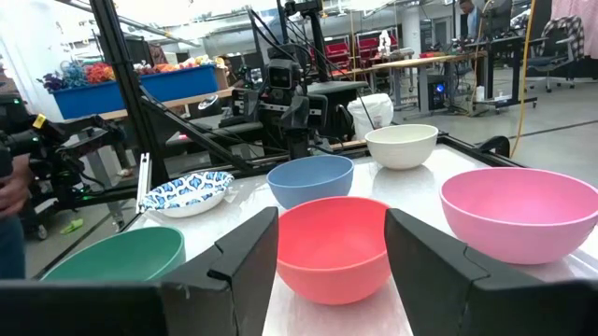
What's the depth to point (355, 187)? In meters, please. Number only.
0.632

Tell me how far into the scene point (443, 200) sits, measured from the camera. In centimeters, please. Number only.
34.4

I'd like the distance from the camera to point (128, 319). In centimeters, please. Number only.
3.5

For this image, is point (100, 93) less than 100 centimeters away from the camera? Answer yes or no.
no

